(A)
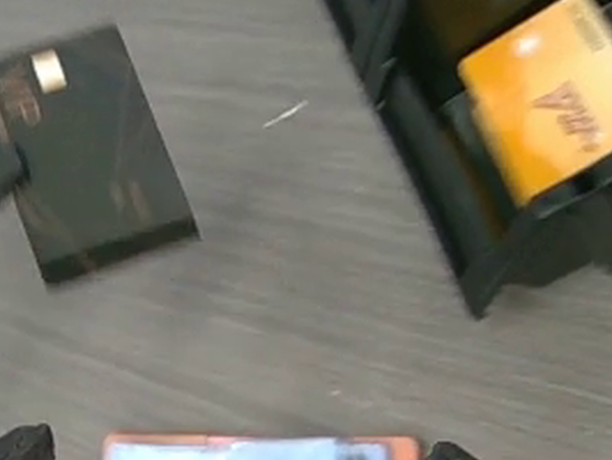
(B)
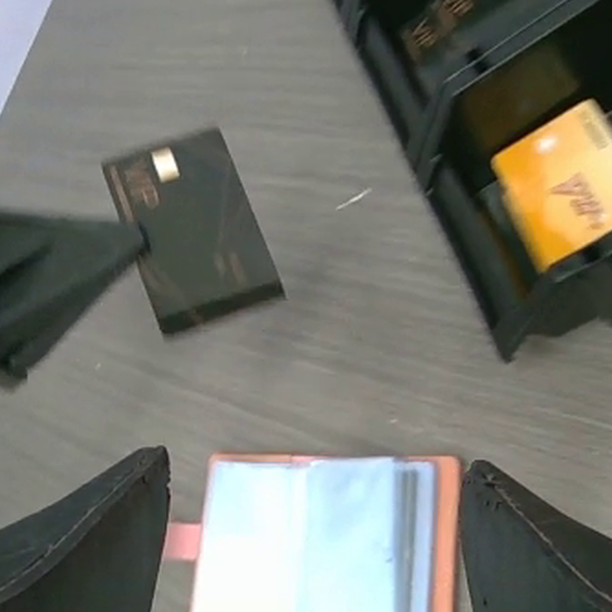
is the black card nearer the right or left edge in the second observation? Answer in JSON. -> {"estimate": "left"}
